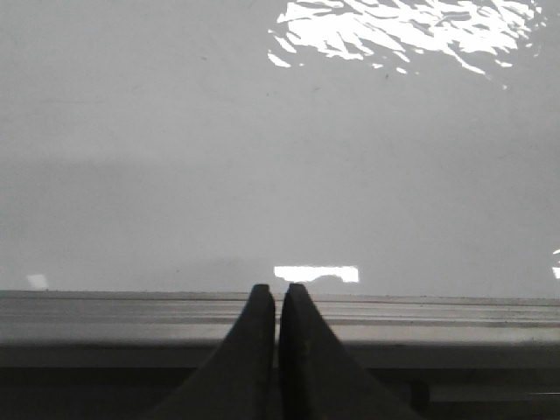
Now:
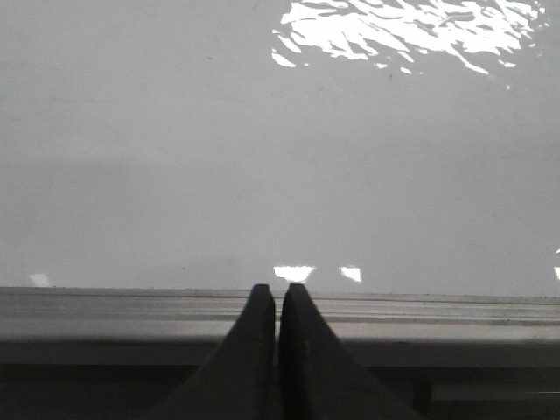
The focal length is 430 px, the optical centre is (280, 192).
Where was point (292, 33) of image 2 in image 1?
[288, 33]
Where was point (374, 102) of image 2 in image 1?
[370, 103]
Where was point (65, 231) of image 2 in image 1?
[58, 234]
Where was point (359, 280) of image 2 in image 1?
[357, 281]
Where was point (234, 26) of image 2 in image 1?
[229, 26]
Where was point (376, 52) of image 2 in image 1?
[372, 52]
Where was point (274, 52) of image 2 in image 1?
[269, 52]
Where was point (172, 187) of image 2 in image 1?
[167, 189]
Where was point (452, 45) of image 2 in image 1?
[449, 44]
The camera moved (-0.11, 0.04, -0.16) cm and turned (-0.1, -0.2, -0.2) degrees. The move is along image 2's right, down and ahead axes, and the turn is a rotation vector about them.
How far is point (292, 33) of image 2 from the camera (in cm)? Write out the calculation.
Same point in image 1: (288, 33)
Lens distortion: small
Corrected for the turn = (288, 33) rotated by (0.1, 0.2, 0.2) degrees = (290, 32)
Disparity in x = 290 - 292 = -2 px, too small to triangulate
Depth ≈ 18.4 cm
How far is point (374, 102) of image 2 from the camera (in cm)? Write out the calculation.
Same point in image 1: (370, 103)
Lens distortion: small
Corrected for the turn = (370, 103) rotated by (0.1, 0.2, 0.2) degrees = (372, 102)
Disparity in x = 372 - 374 = -2 px, too small to triangulate
Depth ≈ 18.5 cm
